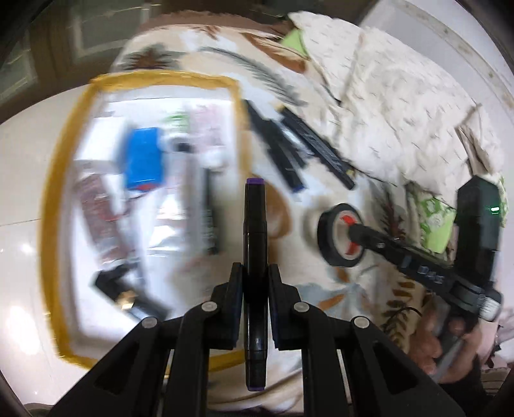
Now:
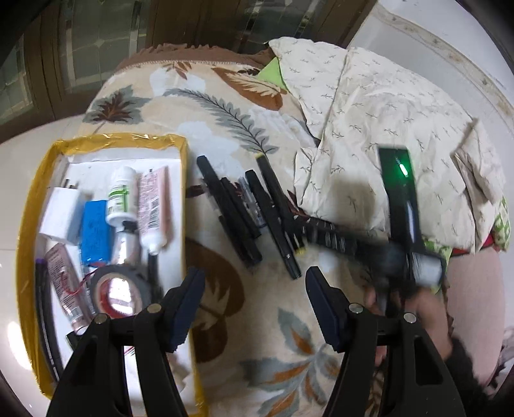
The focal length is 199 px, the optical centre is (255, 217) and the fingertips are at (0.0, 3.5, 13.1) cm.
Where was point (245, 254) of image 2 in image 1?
[292, 183]
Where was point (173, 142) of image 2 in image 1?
[225, 83]
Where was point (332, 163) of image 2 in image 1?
[358, 119]
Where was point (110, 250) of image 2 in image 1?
[161, 172]
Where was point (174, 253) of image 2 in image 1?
[230, 176]
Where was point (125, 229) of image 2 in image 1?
[181, 152]
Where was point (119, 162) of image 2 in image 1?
[165, 99]
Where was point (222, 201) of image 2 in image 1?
[270, 137]
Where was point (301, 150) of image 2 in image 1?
[327, 107]
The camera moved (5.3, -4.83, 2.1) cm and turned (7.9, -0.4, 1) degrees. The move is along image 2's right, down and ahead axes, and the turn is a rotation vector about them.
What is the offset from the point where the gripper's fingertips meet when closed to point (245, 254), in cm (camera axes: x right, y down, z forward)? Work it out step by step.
Match in image 1: (292, 183)
Lens distortion: small
Corrected for the turn = (292, 183) rotated by (-7.9, 0.4, -1) degrees = (293, 210)
Disparity in x = 293 - 245 = 48 px
Pixels from centre = 293 - 255 = 38 px
Depth = (focal length * move right - pixels from centre * move ahead) / disparity = (199 * 5.3 - 38 * 2.1) / 48 = (1054.7 - 79.8) / 48 = 974.9 / 48 = 20.3 cm
Right of the camera = (x - centre x) * depth / focal length = (245 - 255) * 20.3 / 199 = -1.0 cm
Down from the camera = (y - centre y) * depth / focal length = (254 - 217) * 20.3 / 199 = 3.8 cm
From the fingertips = (right, down, depth) - fingertips = (-1.0, 3.8, 20.3) - (0.0, 3.5, 13.1) = (-1.0, 0.3, 7.2) cm
Between the fingers? no
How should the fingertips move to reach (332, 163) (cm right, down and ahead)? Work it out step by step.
Match in image 1: (358, 119)
Lens distortion: too large to triangulate
Depth ~ 25.6 cm
Right of the camera ~ 10.9 cm
Down from the camera ~ -7.6 cm
From the fingertips = (right, down, depth) - fingertips = (10.9, -7.6, 25.6) - (0.0, 3.5, 13.1) = (10.9, -11.1, 12.5) cm
Between the fingers? no
